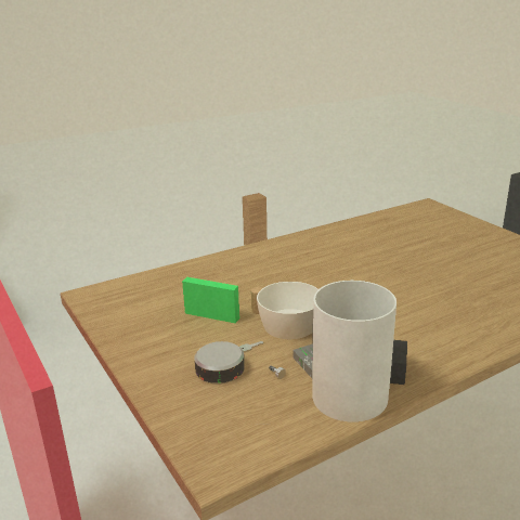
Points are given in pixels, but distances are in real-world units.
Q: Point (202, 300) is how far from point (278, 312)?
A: Approximately 18.1 cm.
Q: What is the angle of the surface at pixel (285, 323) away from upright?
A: Approximately 9 degrees.
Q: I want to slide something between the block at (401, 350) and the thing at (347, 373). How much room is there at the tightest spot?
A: Approximately 1.3 cm.
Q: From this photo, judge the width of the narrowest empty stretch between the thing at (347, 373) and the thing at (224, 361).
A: Approximately 12.9 cm.
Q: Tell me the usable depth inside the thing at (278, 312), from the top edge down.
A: Approximately 5.8 cm.
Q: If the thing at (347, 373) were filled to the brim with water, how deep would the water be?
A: Approximately 18.1 cm.
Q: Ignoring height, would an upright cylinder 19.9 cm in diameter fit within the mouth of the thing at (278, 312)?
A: No.
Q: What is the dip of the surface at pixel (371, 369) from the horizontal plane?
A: Approximately 90 degrees.
